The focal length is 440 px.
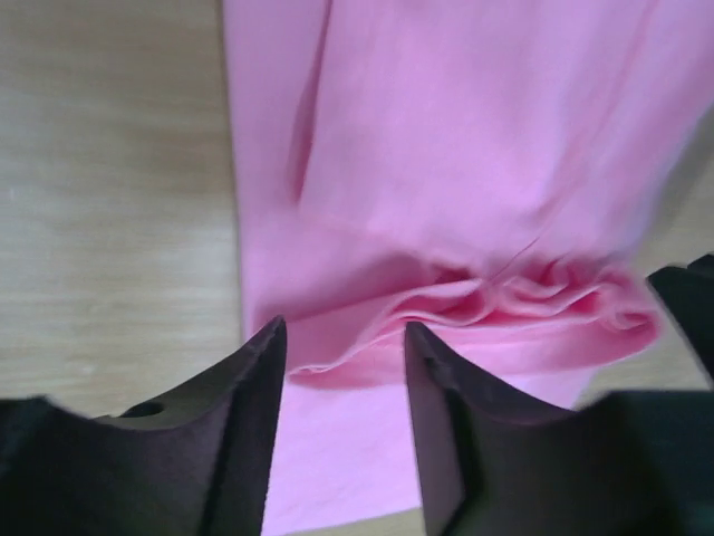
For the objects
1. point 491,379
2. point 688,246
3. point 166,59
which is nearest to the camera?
point 491,379

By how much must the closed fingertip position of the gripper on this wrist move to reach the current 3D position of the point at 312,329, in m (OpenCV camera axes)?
(-0.018, 0.010, 0.058)

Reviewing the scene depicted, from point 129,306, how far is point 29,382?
0.183 feet

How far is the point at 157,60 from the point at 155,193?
4.6 centimetres

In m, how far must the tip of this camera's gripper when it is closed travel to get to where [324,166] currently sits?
0.069

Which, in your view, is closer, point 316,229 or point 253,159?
point 253,159

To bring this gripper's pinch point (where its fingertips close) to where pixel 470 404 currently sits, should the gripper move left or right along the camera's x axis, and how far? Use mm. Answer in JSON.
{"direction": "right", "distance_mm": 22}

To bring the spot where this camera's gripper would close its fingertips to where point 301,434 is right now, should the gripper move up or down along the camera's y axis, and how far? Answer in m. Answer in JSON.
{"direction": "down", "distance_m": 0.071}

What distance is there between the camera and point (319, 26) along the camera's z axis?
0.502ft

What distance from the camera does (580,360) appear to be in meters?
0.263

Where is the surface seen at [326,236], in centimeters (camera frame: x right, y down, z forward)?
(-1.4, -1.5, 19.6)

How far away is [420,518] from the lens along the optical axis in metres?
0.357

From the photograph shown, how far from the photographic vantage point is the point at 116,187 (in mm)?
158

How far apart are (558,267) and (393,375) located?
0.369 ft

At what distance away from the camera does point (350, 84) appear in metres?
0.166

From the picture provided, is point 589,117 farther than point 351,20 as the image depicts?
Yes

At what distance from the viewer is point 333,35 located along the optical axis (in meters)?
0.156

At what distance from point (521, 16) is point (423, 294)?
12.5cm

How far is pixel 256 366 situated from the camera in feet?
0.324

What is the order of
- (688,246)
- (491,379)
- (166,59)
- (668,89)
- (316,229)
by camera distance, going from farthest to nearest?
(688,246), (668,89), (316,229), (166,59), (491,379)

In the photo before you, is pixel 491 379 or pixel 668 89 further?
pixel 668 89

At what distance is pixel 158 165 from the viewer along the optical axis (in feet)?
0.522

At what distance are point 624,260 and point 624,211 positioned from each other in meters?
0.037

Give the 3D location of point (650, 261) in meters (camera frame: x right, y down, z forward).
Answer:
(0.189, -0.006, 0.280)

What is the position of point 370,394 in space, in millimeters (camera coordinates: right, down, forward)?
(7, 69, 243)

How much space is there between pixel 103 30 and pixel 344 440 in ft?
0.716

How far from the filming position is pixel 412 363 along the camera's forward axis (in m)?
0.129
